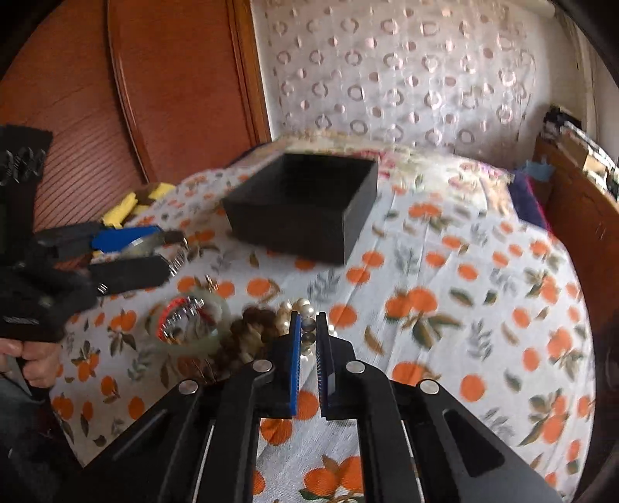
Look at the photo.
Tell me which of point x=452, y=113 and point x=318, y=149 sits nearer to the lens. Closer: point x=318, y=149
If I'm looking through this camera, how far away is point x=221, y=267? I'd estimate 23.4 cm.
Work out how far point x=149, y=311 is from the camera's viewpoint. It's about 20.1 cm away.
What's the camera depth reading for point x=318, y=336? The camera is 10.1 cm from point x=318, y=336.
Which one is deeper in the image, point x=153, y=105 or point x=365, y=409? Point x=153, y=105, it's more distant.
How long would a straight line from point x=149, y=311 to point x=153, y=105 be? Roughly 92.3 cm in a straight line.
